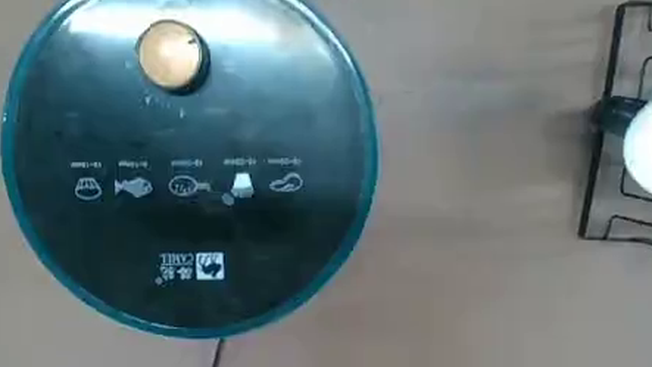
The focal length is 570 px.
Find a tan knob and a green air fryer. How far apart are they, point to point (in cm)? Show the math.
Tan knob: at (171, 56), depth ≈ 28.2 cm
Green air fryer: at (190, 145), depth ≈ 31.1 cm
Gap across the image ≈ 3.8 cm
Depth gap = 31.1 - 28.2 = 2.9 cm
Total distance = √(gap across the image² + depth gap²) = √(3.8² + 2.9²) = 4.8 cm
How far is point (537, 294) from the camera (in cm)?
60.7
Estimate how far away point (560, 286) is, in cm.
60.5
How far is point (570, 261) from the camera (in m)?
0.598
